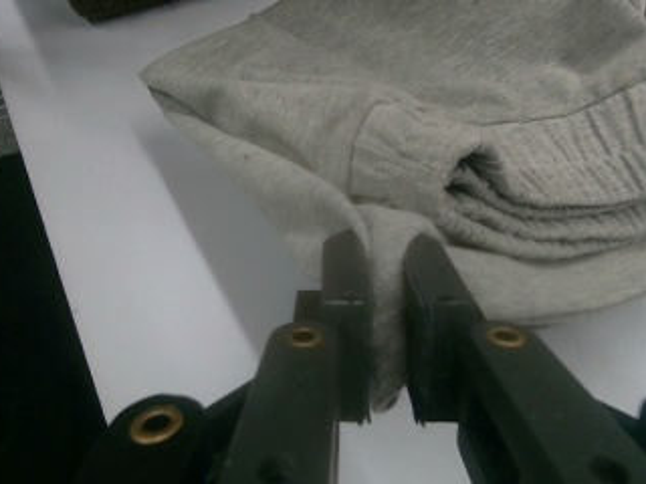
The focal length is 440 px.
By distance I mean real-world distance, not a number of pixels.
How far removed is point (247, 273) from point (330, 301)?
0.130 m

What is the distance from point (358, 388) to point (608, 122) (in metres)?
0.124

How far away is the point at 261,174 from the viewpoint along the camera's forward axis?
11.5cm

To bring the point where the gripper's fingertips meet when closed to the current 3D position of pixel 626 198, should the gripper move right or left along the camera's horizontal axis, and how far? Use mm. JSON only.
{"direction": "right", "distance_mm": 73}

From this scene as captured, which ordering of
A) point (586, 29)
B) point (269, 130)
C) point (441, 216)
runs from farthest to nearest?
point (586, 29)
point (269, 130)
point (441, 216)

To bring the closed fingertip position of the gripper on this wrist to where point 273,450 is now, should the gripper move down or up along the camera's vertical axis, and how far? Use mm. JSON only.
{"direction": "down", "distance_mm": 17}

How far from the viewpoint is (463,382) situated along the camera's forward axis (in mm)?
72

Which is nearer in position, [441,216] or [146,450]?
[146,450]

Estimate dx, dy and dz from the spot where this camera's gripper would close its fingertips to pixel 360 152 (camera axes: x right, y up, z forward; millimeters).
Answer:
(-1, 31, 7)

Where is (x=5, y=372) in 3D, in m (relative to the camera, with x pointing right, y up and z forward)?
(-0.182, -0.075, 0.254)

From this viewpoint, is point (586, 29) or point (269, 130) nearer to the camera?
point (269, 130)

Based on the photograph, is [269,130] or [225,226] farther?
[225,226]

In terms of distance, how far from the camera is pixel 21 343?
262 millimetres

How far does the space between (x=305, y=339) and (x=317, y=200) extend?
0.044 m

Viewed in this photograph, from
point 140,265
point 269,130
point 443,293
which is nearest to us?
point 443,293

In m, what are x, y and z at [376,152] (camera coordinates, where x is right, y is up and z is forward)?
(0.015, 0.024, 0.119)

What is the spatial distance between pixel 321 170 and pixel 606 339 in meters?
0.154

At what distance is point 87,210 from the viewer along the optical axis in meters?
0.216

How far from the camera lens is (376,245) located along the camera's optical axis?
0.097 meters

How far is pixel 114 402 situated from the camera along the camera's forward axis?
0.168 meters

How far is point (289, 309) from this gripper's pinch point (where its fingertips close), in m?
0.086

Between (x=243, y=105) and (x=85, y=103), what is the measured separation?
0.171m

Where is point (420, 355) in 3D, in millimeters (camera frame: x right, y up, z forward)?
(17, -20, 77)

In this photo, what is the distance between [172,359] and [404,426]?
95mm

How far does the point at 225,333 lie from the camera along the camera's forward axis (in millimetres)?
184

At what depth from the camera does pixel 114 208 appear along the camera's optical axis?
21.7 centimetres

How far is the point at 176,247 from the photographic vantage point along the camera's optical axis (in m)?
0.206
